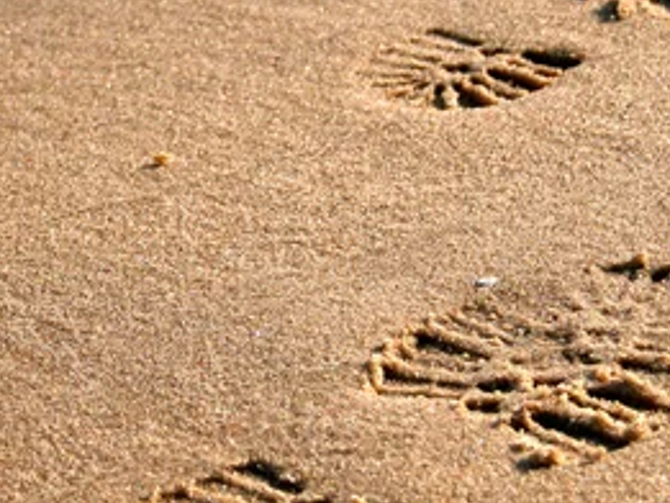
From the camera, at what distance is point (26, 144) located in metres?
3.20

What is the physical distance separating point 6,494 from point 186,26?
4.69ft

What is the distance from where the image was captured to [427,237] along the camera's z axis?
2859 millimetres

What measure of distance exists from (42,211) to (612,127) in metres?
1.01

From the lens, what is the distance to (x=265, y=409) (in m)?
2.49

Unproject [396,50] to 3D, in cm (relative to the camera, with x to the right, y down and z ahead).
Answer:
(12, -39, 342)

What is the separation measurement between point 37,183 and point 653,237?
107 cm

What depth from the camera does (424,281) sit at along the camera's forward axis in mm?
2752

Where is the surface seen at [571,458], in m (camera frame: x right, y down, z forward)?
(0.32, 0.28, 2.38)

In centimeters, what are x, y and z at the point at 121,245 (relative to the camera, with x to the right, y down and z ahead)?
(-35, -1, 289)

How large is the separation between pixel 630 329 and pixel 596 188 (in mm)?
407

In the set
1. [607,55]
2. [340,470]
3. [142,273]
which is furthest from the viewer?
[607,55]

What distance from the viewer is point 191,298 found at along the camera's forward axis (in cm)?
275

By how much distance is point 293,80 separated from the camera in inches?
131

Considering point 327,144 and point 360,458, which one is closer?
point 360,458

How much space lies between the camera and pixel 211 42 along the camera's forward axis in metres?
3.50

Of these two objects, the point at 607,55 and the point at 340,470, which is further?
the point at 607,55

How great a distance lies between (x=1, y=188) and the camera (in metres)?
3.08

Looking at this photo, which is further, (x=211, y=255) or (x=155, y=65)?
(x=155, y=65)

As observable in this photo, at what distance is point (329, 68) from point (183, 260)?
69 cm

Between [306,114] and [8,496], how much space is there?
1.11m

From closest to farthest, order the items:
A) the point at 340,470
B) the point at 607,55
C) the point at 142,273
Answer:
the point at 340,470 < the point at 142,273 < the point at 607,55

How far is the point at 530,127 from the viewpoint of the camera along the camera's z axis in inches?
123
